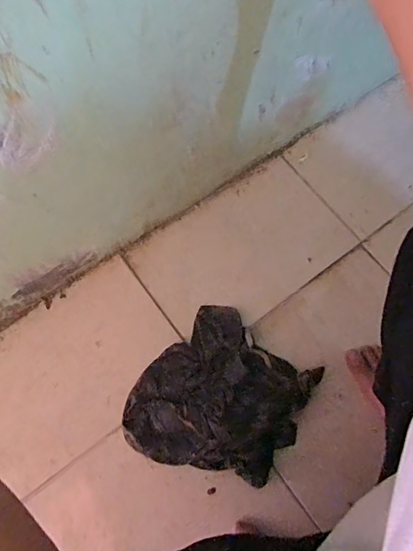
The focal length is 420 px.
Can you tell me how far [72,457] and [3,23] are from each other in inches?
26.41

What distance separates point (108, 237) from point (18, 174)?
26.9 centimetres

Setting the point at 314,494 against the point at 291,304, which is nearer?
the point at 314,494

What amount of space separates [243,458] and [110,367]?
29.2 centimetres

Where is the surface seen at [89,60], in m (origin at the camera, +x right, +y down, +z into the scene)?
(-0.124, -0.228, 0.450)

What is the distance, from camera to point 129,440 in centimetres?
74.2

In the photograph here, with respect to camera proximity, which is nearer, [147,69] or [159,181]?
[147,69]

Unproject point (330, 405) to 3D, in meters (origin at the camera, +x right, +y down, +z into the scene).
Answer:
(0.224, 0.234, 0.762)

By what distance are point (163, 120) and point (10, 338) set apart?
50.1 centimetres

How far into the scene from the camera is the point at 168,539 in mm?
722

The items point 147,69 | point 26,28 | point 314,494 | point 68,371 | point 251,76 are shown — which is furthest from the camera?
point 68,371

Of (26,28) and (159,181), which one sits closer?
(26,28)

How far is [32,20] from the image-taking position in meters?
0.38

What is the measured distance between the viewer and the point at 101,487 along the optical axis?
73.6cm

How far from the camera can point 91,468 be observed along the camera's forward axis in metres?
0.74

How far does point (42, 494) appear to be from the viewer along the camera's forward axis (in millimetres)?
720

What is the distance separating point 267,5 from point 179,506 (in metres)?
0.78

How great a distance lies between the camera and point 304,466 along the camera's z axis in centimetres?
72.4

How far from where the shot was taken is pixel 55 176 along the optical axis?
0.56 metres

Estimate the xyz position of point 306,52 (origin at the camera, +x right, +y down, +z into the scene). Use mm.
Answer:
(160, -357, 679)

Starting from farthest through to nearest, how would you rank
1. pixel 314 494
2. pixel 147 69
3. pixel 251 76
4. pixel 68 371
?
1. pixel 68 371
2. pixel 314 494
3. pixel 251 76
4. pixel 147 69

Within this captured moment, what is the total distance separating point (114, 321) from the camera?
32.13 inches

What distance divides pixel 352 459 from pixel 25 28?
0.77 m
